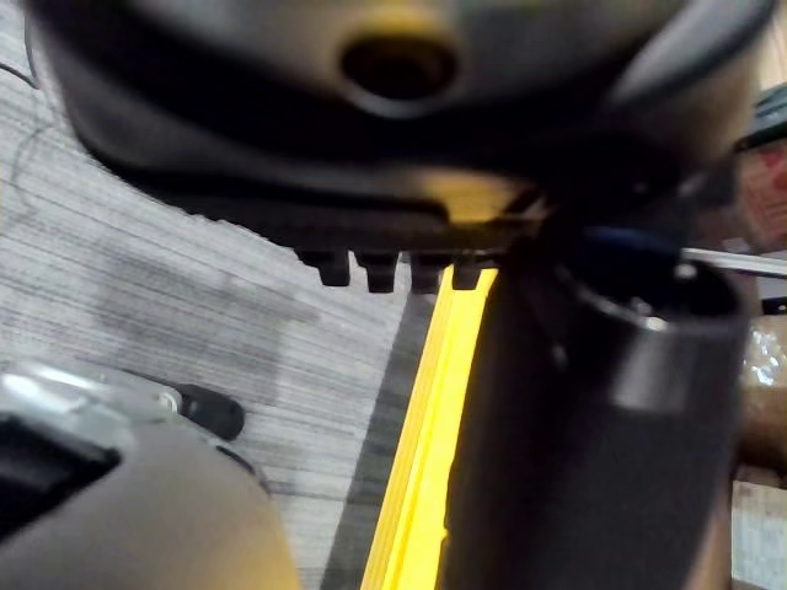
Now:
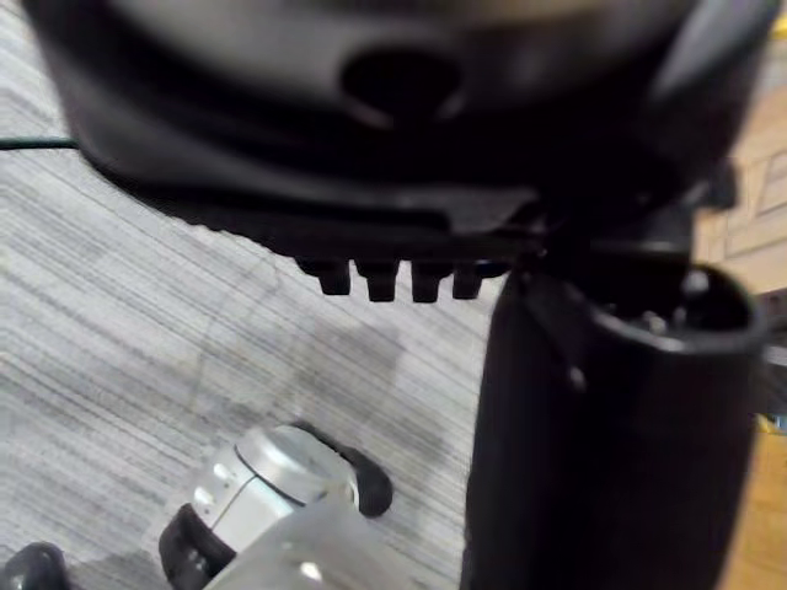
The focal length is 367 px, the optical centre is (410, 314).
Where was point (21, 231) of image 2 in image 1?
out of view
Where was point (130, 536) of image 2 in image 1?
out of view
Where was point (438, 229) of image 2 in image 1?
on the gripper
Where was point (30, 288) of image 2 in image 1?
out of view
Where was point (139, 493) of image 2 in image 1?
out of view
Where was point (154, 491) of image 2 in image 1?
out of view
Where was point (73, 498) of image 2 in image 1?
out of view
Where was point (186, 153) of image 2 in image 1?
on the gripper
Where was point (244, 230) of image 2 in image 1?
on the gripper
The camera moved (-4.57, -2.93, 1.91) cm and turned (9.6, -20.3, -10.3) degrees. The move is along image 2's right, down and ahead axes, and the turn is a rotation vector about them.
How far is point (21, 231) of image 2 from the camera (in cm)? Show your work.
Match in image 1: out of view, so can't triangulate
Depth ≈ 46.2 cm
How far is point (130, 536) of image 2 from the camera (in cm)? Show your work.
Match in image 1: out of view, so can't triangulate
Depth ≈ 47.1 cm
